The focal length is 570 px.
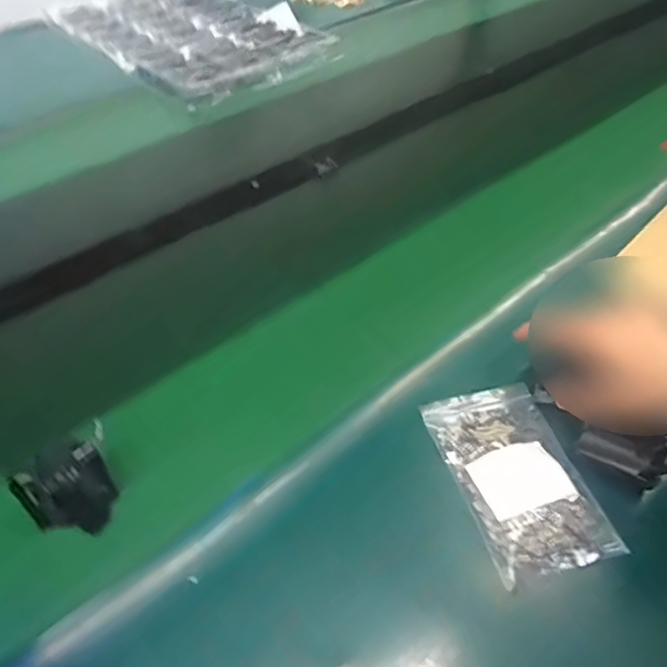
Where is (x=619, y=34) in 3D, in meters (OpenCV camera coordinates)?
(0.489, -0.511, 0.972)

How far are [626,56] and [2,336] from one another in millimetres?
1057

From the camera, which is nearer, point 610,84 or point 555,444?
point 555,444

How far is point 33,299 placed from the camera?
0.65m

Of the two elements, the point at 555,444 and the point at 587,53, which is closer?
the point at 555,444

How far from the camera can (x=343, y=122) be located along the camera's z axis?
111.0 centimetres

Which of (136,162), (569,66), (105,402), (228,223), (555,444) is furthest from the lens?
(136,162)

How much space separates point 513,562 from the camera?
15.34 inches

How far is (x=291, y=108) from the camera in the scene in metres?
1.09

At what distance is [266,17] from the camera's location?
1.03 m

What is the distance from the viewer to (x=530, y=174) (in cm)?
101.4

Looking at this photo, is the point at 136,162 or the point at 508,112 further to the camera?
the point at 136,162

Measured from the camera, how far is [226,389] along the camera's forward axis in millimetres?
567

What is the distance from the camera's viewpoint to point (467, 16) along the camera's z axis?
48.66 inches

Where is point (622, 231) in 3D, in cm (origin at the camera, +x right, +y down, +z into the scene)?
(31.8, -11.2, 62.3)

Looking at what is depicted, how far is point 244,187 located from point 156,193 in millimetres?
472

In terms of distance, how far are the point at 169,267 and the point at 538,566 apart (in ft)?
1.36

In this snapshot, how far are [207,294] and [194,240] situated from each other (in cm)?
5.4

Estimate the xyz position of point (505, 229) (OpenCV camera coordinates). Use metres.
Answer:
(0.325, -0.196, 1.069)

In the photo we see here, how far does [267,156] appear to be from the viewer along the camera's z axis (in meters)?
1.14

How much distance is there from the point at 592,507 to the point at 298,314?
0.33 meters

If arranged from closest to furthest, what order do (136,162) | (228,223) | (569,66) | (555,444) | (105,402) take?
(555,444) → (105,402) → (228,223) → (569,66) → (136,162)

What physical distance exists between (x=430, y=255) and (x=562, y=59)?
15.43 inches
